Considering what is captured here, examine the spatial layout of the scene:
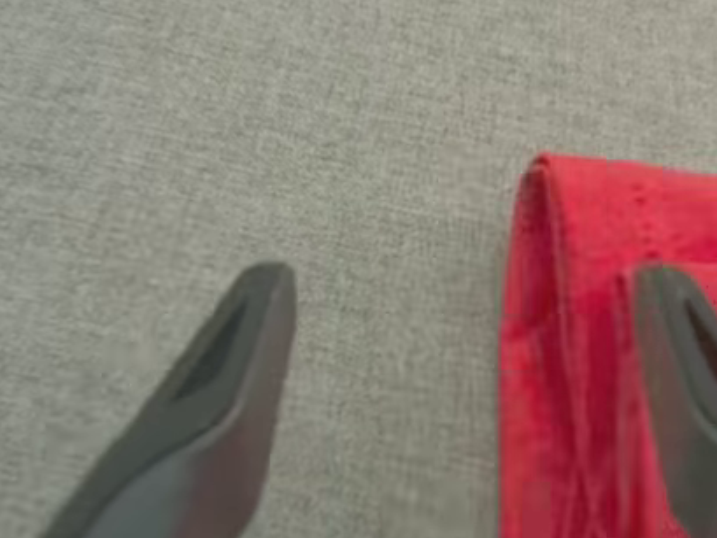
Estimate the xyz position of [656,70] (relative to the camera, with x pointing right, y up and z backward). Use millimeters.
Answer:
(68, 45, -185)

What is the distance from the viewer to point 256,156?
161 mm

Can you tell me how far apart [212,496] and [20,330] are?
2.74 inches

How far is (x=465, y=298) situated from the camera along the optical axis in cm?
14.9

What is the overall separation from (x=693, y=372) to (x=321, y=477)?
6.5 centimetres

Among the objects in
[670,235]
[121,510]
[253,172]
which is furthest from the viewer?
[253,172]

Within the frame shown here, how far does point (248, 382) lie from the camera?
0.090 m

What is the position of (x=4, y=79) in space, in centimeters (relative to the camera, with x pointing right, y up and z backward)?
(-6.6, 3.6, -16.7)

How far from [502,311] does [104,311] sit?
0.066 meters

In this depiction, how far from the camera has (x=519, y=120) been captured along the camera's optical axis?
0.172 m

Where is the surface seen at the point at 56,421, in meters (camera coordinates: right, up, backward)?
(-0.044, -0.022, -0.133)

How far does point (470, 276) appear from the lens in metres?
0.151

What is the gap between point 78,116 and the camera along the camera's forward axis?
0.163 m

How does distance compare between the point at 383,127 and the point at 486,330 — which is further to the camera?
the point at 383,127

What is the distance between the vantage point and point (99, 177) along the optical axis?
0.510 ft

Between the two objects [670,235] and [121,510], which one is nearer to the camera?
[121,510]

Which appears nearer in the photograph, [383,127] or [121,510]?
[121,510]

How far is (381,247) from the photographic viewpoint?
0.153 meters

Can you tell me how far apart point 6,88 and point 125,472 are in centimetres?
11.0

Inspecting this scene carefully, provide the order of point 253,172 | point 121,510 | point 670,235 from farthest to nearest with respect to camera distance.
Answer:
point 253,172, point 670,235, point 121,510

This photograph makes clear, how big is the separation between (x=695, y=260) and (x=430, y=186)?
5.1 cm

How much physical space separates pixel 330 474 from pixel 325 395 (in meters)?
0.013

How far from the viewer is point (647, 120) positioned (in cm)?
17.6
